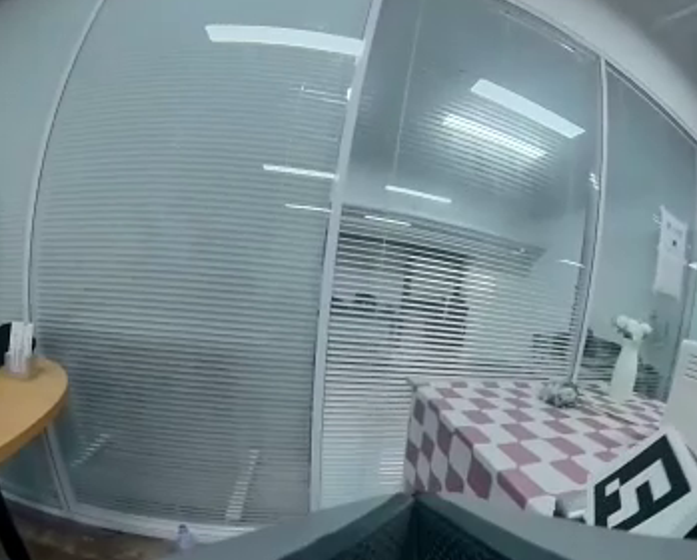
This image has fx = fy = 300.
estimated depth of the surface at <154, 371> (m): 0.89
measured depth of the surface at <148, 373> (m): 0.89
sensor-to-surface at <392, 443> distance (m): 0.96
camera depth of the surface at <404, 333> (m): 0.96
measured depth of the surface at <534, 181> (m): 1.01
